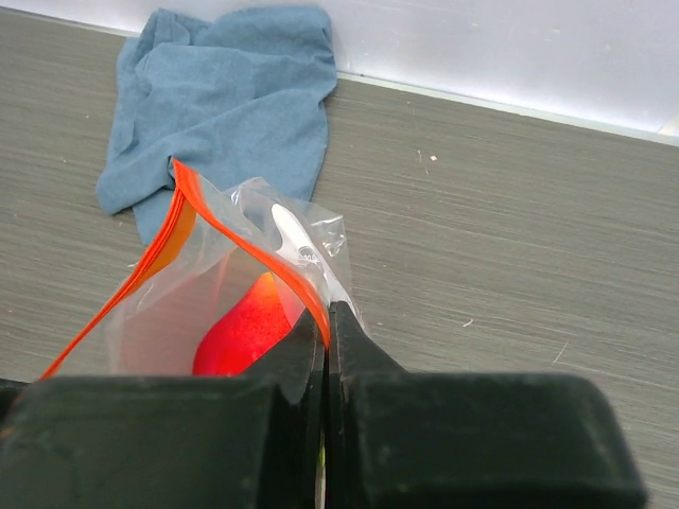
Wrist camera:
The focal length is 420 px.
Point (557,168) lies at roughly 50.8 cm from the camera.
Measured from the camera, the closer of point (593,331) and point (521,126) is point (593,331).
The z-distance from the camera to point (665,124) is 54.8 cm.
